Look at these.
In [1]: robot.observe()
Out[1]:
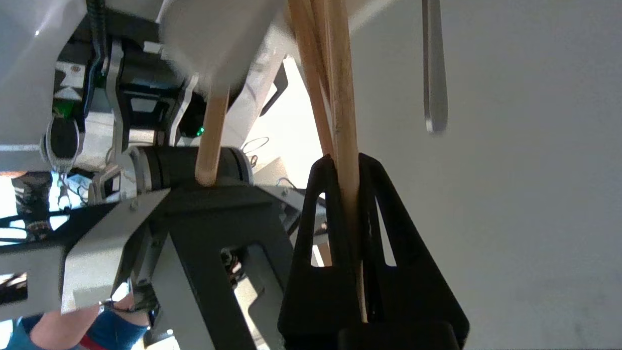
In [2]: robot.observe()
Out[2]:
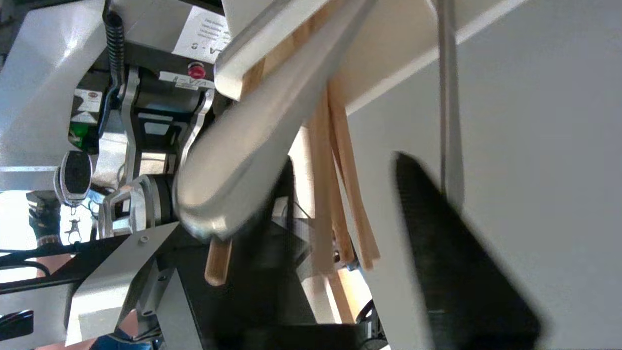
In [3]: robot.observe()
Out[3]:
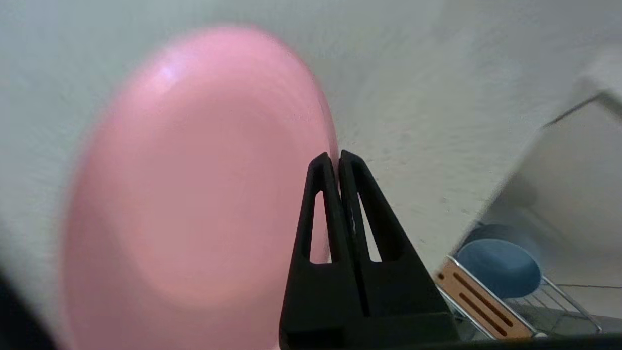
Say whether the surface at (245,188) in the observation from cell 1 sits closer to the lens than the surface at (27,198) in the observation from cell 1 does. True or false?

true

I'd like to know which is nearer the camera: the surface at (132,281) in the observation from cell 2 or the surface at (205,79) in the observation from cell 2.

the surface at (132,281) in the observation from cell 2

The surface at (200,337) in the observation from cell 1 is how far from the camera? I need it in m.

about 0.339 meters

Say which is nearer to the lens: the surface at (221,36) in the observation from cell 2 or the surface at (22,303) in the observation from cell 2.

the surface at (22,303) in the observation from cell 2

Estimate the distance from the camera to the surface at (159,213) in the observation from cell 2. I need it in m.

about 0.427 meters

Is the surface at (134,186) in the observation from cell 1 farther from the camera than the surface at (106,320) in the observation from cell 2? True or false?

true

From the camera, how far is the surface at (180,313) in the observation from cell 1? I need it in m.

about 0.371 meters

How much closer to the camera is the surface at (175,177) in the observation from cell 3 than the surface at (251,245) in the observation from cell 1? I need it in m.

0.201 meters

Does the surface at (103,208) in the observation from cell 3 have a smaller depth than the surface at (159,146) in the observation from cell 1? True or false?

true

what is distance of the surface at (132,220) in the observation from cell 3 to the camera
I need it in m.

about 0.221 meters

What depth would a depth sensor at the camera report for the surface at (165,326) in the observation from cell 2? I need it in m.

about 0.409 meters

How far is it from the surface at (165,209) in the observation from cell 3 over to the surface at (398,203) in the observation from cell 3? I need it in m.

about 0.162 meters

